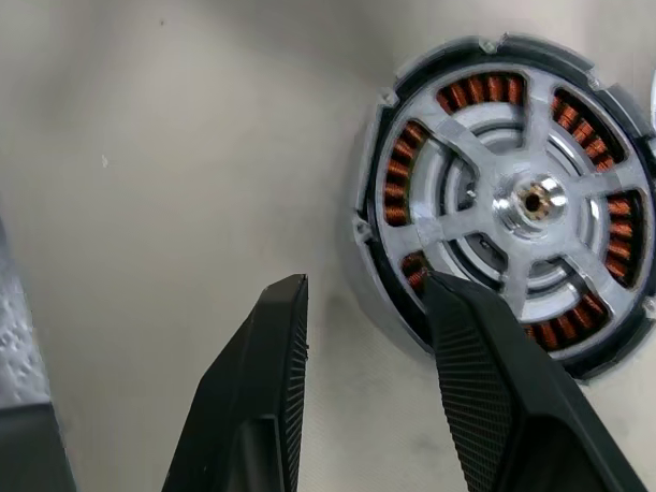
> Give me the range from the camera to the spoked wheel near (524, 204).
10.6 centimetres
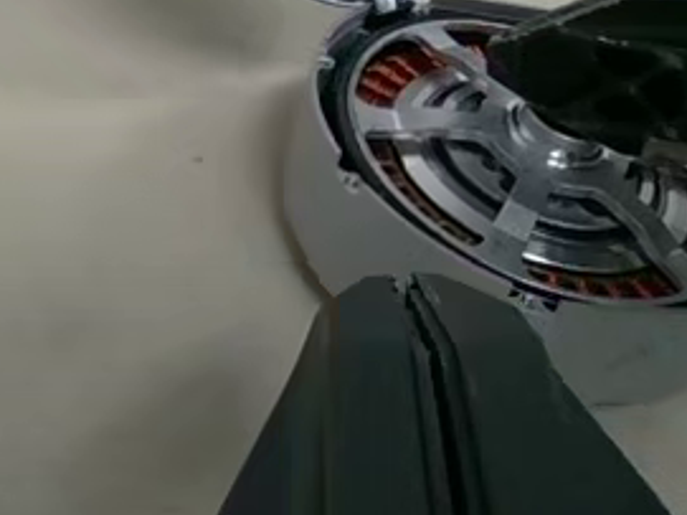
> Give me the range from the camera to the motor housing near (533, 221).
17.0 centimetres
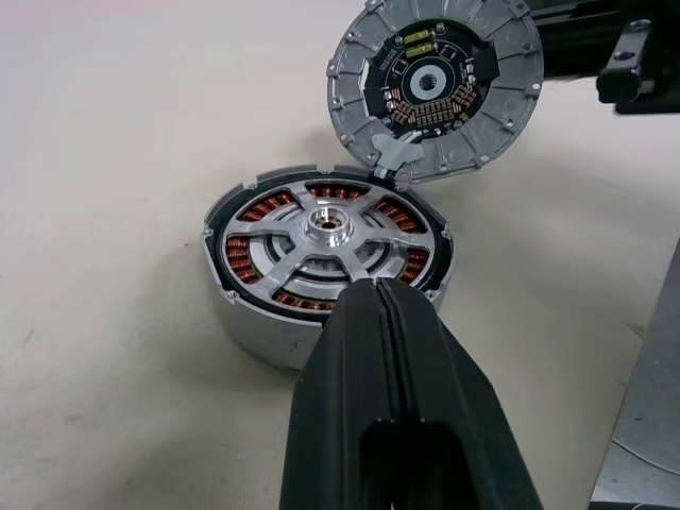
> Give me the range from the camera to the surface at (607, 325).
17.3 centimetres
